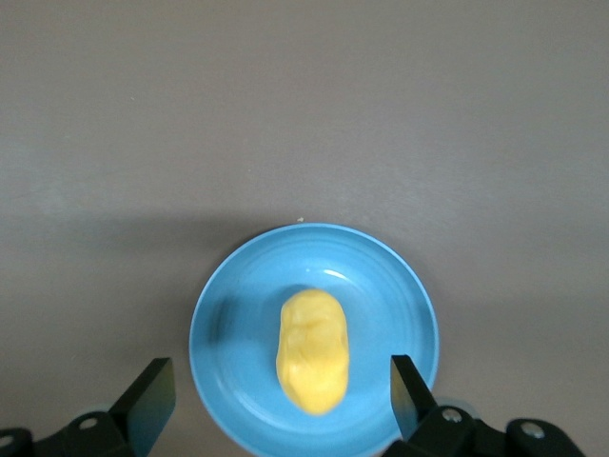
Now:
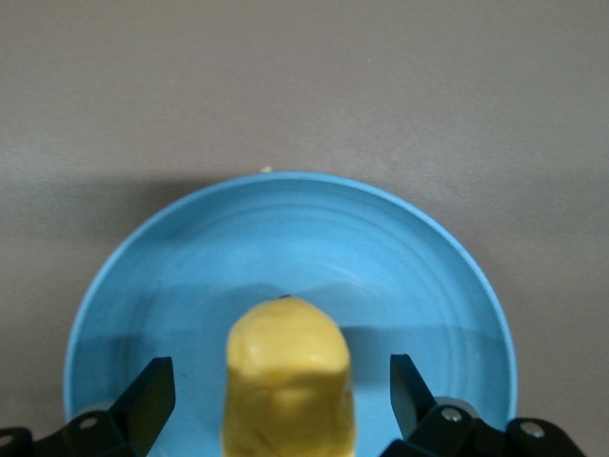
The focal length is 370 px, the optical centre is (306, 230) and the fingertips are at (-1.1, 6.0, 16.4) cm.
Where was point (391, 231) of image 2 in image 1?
[370, 255]
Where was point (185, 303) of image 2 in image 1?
[252, 293]
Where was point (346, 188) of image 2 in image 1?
[345, 232]
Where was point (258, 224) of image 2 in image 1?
[295, 250]
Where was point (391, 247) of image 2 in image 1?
[370, 263]
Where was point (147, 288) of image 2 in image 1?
[233, 285]
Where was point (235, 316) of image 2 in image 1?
[283, 300]
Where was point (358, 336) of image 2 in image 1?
[350, 311]
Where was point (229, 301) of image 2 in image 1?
[279, 292]
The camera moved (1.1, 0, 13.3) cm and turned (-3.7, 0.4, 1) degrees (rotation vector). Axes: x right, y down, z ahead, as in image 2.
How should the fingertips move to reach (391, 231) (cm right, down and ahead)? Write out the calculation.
Match in image 1: (370, 255)
Lens distortion: small
Without the rotation = (370, 255) rotated by (3.7, -0.4, -1) degrees = (367, 230)
Parallax in x = 367 - 391 = -24 px
Pixels from centre = 367 - 306 = 61 px
Depth = (focal length × move right - pixels from centre × move ahead) / parallax = (370 × 1.1 - 61 × 13.3) / (-24) = (407 - 811.3) / (-24) = -404.3 / (-24) = 16.8 cm
Right of the camera = (x - centre x) × depth / focal length = (391 - 306) × 16.8 / 370 = 3.9 cm
Down from the camera = (y - centre y) × depth / focal length = (231 - 230) × 16.8 / 370 = 0.0 cm
From the fingertips = (right, down, depth) - fingertips = (3.9, 0.0, 16.8) - (-1.1, 6.0, 16.4) = (5.0, -6.0, 0.4) cm
Would closing now pinch that exact spot? no
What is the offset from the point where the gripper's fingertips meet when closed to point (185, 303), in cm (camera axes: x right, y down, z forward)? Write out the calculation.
Match in image 1: (252, 293)
Lens distortion: small
Without the rotation = (252, 293) rotated by (3.7, -0.4, -1) degrees = (251, 270)
Parallax in x = 251 - 185 = 66 px
Pixels from centre = 251 - 306 = -55 px
Depth = (focal length × move right - pixels from centre × move ahead) / parallax = (370 × 1.1 - (-55) × 13.3) / 66 = (407 - (-731.5)) / 66 = 1138.5 / 66 = 17.2 cm
Right of the camera = (x - centre x) × depth / focal length = (185 - 306) × 17.2 / 370 = -5.6 cm
Down from the camera = (y - centre y) × depth / focal length = (303 - 230) × 17.2 / 370 = 3.4 cm
From the fingertips = (right, down, depth) - fingertips = (-5.6, 3.4, 17.2) - (-1.1, 6.0, 16.4) = (-4.5, -2.6, 0.8) cm
Would closing now pinch that exact spot? no
